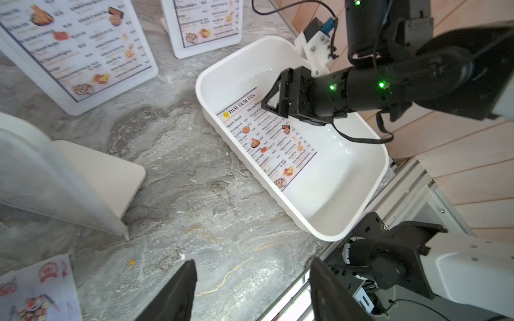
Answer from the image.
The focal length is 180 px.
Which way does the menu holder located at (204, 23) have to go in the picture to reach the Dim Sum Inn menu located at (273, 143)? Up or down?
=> down
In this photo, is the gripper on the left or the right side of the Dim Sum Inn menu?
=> left
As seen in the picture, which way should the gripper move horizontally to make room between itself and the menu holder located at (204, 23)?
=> right
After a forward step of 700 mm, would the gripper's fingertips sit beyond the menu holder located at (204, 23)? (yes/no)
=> yes
